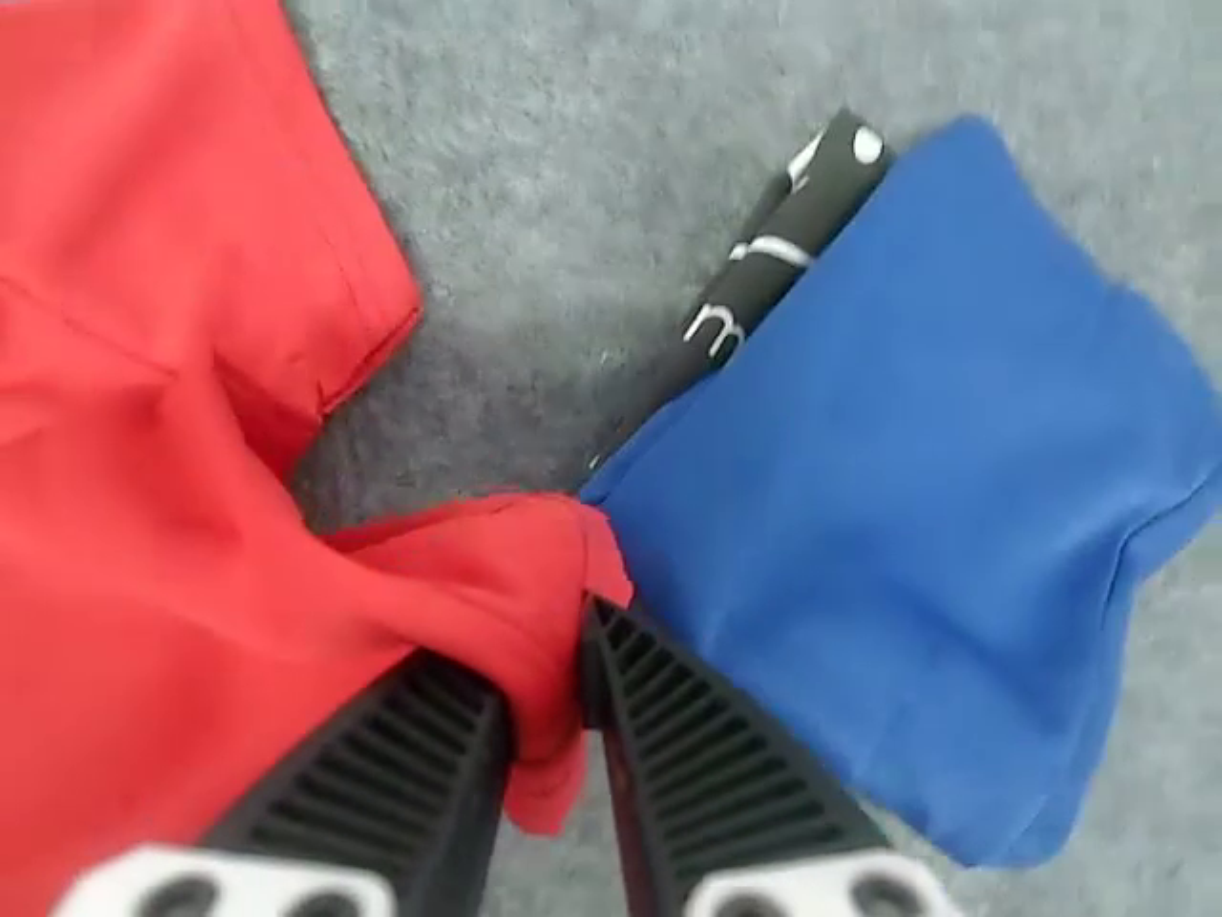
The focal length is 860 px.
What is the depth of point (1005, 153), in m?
0.26
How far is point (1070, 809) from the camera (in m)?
0.21
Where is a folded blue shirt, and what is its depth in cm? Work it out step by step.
Location: (915, 535)
Edge pixels: (767, 318), (1121, 656)
Apparent size = sqrt((1121 - 767)^2 + (656 - 318)^2) = 489 px
Physical size: about 13.3 cm
Depth = focal length * physical size / apparent size = 860 * 13.3 / 489 = 23.4 cm
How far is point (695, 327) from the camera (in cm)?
23.5
